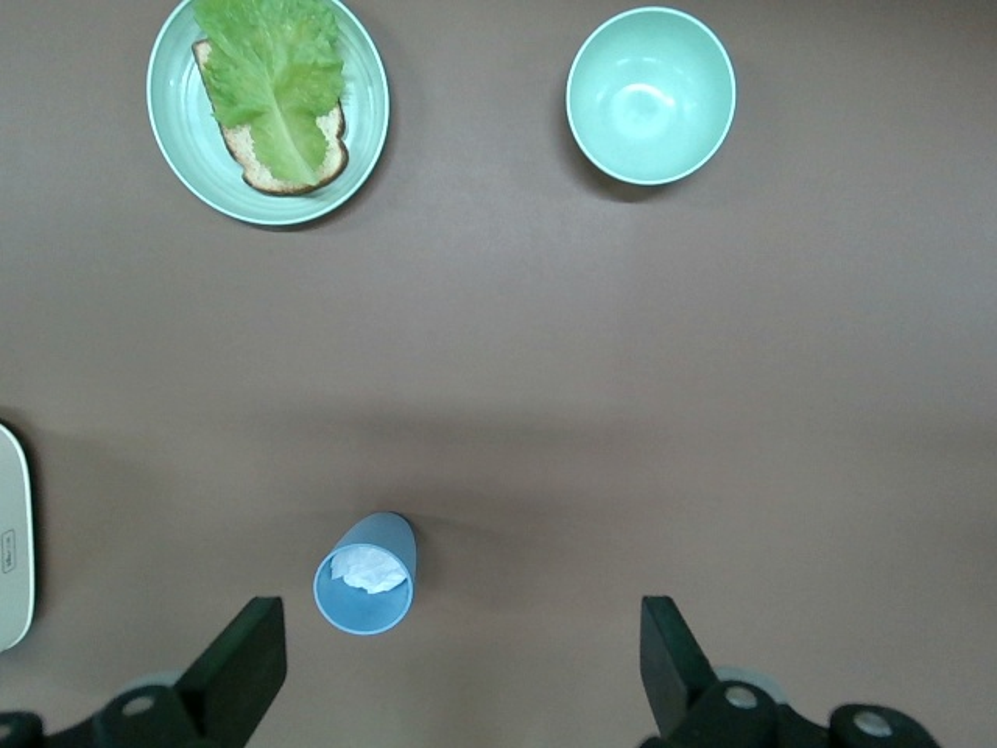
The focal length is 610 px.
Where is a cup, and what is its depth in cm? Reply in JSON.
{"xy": [365, 614], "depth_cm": 51.0}
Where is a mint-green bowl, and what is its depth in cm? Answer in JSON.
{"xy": [651, 92], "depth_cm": 51.0}
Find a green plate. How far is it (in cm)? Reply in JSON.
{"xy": [189, 136], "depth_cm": 50.8}
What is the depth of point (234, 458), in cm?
56.7
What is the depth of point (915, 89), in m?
0.523
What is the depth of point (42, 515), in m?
0.572
